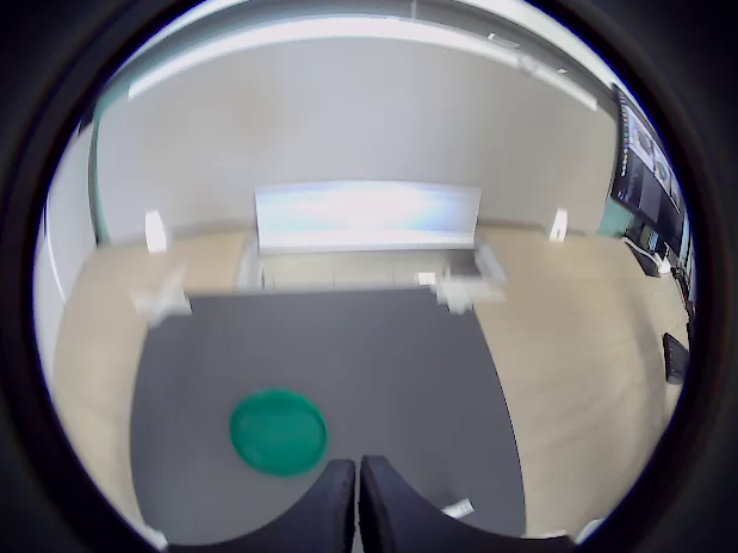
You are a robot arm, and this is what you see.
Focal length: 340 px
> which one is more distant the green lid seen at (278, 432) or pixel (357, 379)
Pixel (357, 379) is the farther one.
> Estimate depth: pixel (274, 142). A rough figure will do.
I'd say 0.38 m.
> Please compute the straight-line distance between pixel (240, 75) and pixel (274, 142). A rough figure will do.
It's about 0.12 m.
